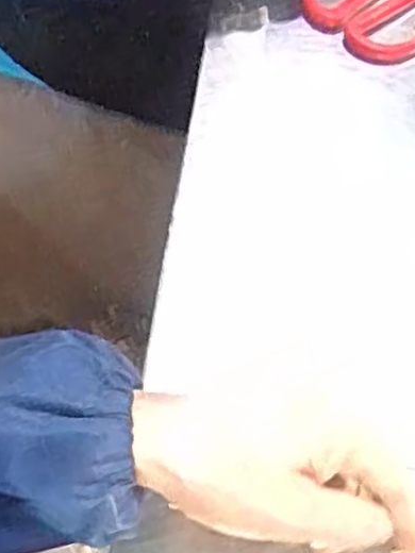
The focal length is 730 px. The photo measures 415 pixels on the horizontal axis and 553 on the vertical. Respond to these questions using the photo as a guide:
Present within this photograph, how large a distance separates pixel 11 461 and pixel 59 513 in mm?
27

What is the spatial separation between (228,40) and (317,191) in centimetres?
13.2

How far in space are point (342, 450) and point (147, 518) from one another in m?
0.112

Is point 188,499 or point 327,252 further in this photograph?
point 327,252

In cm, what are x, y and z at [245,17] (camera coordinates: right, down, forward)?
(2.6, -17.5, 51.1)

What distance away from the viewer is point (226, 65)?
498 mm

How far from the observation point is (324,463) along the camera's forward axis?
0.281 m

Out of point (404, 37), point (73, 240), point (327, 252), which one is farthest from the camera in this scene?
point (73, 240)

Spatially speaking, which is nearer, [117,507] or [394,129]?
[117,507]

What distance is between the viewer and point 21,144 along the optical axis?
66.6 cm

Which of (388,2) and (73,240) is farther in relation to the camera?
(73,240)

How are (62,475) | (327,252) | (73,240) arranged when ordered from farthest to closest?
(73,240)
(327,252)
(62,475)

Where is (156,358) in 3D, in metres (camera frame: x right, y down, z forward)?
(-0.027, 0.045, 0.395)

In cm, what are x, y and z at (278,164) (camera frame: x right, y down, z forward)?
(4.4, -6.9, 46.1)

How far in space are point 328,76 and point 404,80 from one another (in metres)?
0.049

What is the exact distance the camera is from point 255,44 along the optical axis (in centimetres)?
50.5

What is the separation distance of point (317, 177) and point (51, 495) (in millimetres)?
270

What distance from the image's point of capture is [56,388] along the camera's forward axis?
0.903 feet

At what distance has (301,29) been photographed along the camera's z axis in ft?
1.637

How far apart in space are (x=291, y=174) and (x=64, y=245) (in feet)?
1.105

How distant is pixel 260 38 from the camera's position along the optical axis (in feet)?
1.658

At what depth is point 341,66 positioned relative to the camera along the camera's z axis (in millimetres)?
484

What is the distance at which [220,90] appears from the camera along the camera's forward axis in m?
0.484
